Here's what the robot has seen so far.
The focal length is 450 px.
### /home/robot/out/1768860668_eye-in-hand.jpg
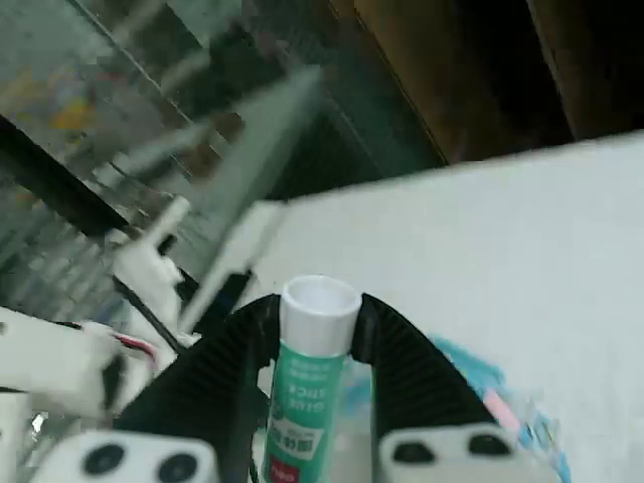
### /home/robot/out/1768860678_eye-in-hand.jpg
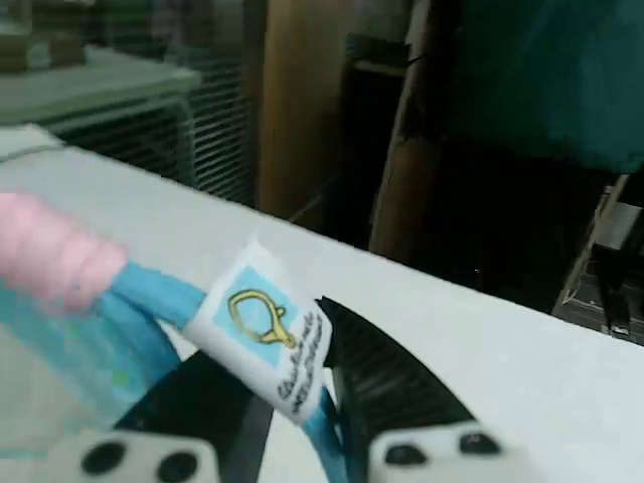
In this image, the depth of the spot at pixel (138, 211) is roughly 431 millimeters.
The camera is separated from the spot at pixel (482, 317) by 378 millimeters.
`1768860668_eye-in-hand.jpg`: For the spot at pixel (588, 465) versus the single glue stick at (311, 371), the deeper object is the spot at pixel (588, 465).
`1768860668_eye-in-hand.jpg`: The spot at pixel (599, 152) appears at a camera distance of 442 millimeters.
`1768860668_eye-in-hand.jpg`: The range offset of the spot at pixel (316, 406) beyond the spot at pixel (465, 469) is 61 millimeters.
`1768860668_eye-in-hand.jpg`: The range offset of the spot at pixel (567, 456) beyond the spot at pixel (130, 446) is 224 millimeters.
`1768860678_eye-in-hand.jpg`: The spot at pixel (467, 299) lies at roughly 395 millimeters from the camera.
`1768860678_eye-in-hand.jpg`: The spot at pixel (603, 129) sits 816 millimeters from the camera.
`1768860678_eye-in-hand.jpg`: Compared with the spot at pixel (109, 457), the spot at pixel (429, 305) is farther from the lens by 308 millimeters.
